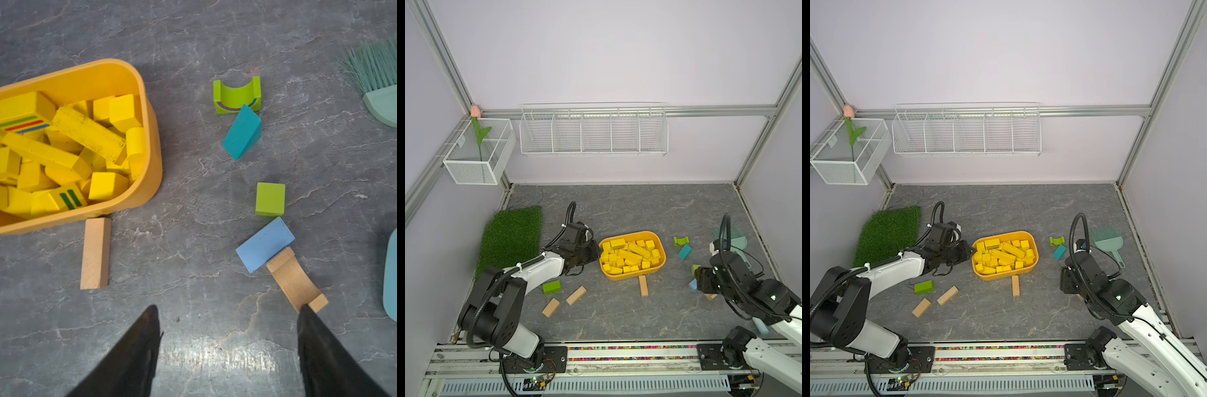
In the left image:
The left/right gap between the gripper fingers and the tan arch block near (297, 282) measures seven centimetres to the right.
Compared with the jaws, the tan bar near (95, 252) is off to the left.
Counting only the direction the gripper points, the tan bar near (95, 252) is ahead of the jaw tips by fourteen centimetres.
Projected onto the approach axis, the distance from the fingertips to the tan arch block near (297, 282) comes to eleven centimetres.
